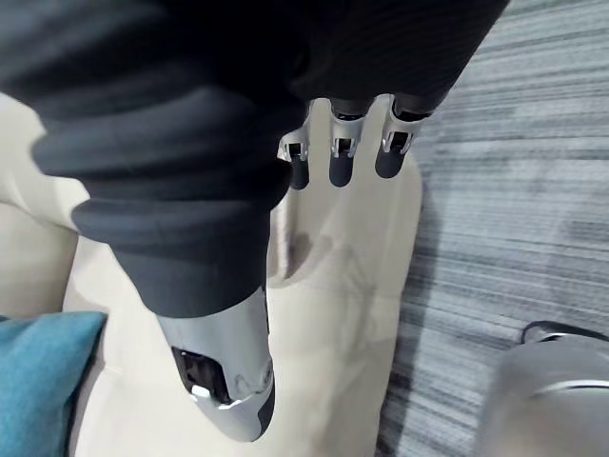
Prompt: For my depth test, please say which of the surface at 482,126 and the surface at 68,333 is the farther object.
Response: Looks like the surface at 482,126.

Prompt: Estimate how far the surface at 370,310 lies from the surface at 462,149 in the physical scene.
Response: Looks like 392 millimeters.

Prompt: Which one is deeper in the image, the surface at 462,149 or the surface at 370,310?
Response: The surface at 462,149 sits farther back.

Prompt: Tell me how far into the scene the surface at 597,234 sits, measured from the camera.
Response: About 445 millimeters from the camera.

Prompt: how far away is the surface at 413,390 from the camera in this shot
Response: That's 557 millimeters.

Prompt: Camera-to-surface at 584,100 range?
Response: 480 millimeters, roughly.

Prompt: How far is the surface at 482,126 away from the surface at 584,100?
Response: The distance is about 153 millimeters.

